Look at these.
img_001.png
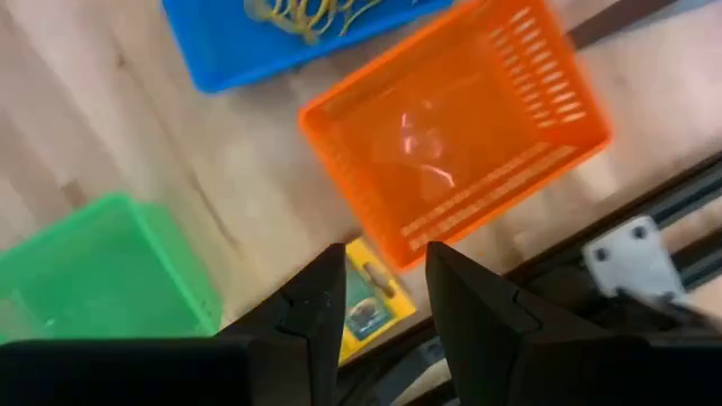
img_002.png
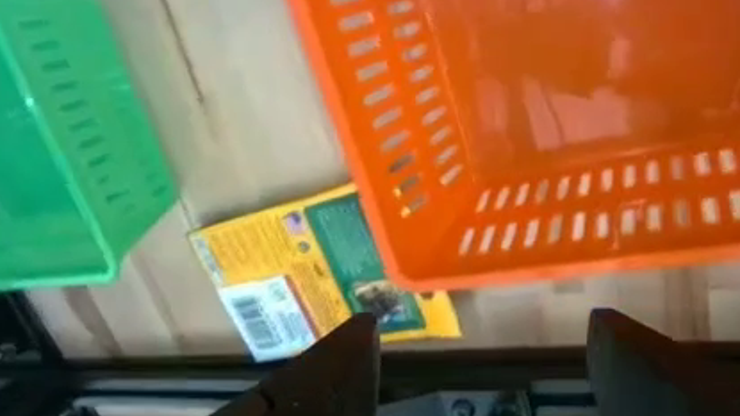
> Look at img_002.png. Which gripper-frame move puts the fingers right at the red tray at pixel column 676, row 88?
Right: 6.1 cm / up: 3.8 cm / forward: 8.7 cm
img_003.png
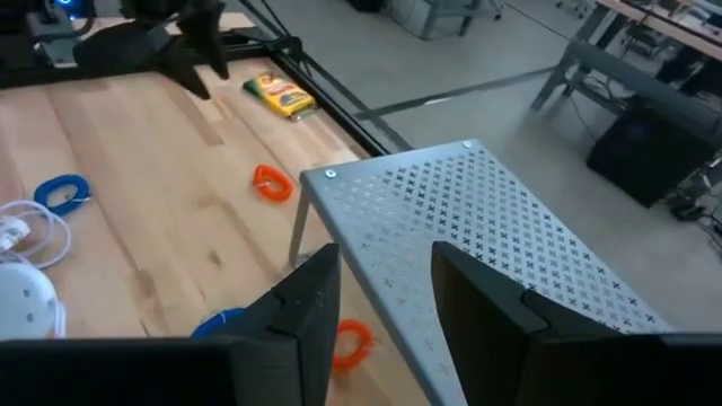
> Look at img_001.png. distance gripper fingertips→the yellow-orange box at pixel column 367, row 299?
Around 16.9 cm
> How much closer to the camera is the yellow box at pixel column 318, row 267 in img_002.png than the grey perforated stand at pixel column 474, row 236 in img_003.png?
6.6 cm
